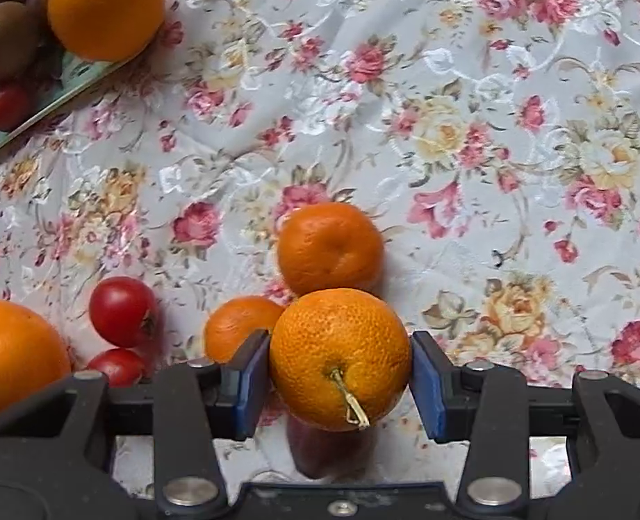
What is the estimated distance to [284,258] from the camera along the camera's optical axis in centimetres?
20.4

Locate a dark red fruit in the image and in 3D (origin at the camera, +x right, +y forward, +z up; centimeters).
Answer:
[325,448], at (0.2, 19.0, -7.2)

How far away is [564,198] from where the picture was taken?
0.690 ft

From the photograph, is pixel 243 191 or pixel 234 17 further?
pixel 234 17

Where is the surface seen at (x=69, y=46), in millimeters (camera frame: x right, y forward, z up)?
(-137, 239, 112)

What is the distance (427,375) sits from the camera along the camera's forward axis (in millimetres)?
108

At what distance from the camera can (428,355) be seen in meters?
0.116

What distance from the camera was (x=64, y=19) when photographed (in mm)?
221

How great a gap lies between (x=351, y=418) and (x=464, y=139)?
0.503 feet

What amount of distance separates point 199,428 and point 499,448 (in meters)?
0.044

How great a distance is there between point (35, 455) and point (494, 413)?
0.069 metres

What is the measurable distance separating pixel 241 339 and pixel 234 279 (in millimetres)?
47

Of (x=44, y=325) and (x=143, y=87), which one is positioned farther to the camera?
(x=143, y=87)

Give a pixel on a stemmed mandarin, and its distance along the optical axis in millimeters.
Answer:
(339,357), 118 millimeters

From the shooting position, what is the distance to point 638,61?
0.693 feet

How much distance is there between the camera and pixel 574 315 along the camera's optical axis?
20.1cm

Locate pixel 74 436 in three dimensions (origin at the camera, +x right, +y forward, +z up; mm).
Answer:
(-37, 69, -27)

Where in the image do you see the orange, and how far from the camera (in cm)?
[9, 357], 19.8 cm

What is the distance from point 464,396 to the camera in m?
0.095

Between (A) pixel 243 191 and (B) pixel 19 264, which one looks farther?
(B) pixel 19 264
